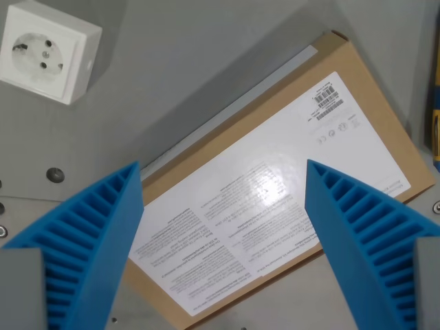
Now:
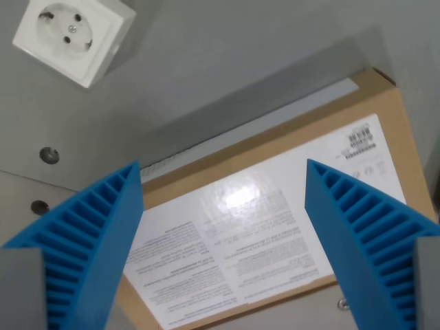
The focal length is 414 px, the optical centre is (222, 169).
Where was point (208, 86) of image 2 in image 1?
[181, 80]
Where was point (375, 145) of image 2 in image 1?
[342, 101]
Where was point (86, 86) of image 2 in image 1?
[68, 103]
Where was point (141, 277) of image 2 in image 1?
[157, 269]
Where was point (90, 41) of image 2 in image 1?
[62, 62]
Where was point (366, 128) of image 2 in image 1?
[330, 87]
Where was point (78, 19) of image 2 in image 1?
[49, 45]
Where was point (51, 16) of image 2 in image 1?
[25, 47]
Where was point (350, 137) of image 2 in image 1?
[317, 99]
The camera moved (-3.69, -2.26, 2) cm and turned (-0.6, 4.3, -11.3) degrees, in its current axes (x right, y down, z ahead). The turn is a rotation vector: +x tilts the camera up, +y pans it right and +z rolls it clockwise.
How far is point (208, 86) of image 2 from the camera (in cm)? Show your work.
Same point in image 1: (181, 80)
Lens distortion: small
Corrected for the turn = (181, 80) rotated by (0.6, -4.3, 11.3) degrees = (168, 65)
Disparity in x = 168 - 208 = -40 px
Pixels from centre = 168 - 222 = -54 px
Depth = (focal length * move right - pixels from centre * move ahead) / disparity = (414 * (-3.69) - (-54) * 2) / (-40) = (-1527.66 - (-108)) / (-40) = -1419.66 / (-40) = 35.5 cm
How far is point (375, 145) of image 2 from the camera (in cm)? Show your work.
Same point in image 1: (342, 101)
Lens distortion: small
Corrected for the turn = (342, 101) rotated by (0.6, -4.3, 11.3) degrees = (320, 119)
Disparity in x = 320 - 375 = -55 px
Pixels from centre = 320 - 222 = 98 px
Depth = (focal length * move right - pixels from centre * move ahead) / disparity = (414 * (-3.69) - 98 * 2) / (-55) = (-1527.66 - 196) / (-55) = -1723.66 / (-55) = 31.3 cm
